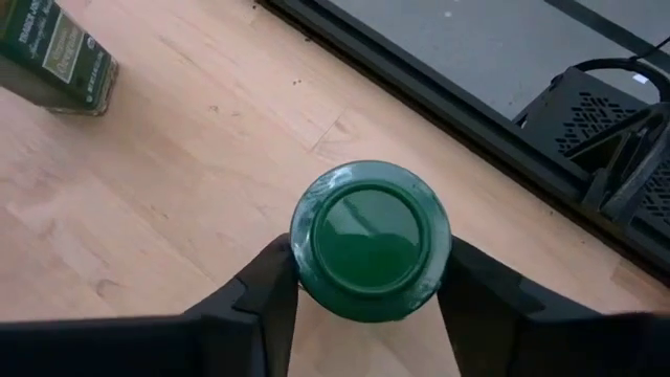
Input: closest to cam between the bench seen at (157, 179) and the green-lidded jar seen at (369, 240)?
Output: The green-lidded jar
Input: How far back is the surface at (476, 58) relative to the surface at (448, 234), as seen by the camera?
Output: 109.5 centimeters
Input: How much depth separates the surface at (361, 214) from the surface at (148, 206)?
Output: 11.3 centimeters
